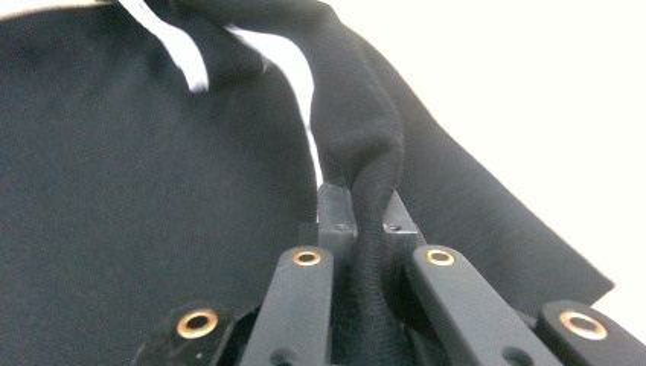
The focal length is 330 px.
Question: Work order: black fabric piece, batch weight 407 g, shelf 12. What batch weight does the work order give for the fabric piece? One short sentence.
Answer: The work order gives a batch weight of 407 g.

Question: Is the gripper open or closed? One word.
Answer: Closed

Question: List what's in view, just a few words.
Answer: Black fabric with white strips, gripper fingers, pale surface

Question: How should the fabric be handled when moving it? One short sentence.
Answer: Keep a firm hold on the pinched fold and lift slowly so the fabric doesn't slip or snag.

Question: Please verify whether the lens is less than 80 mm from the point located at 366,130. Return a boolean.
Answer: false

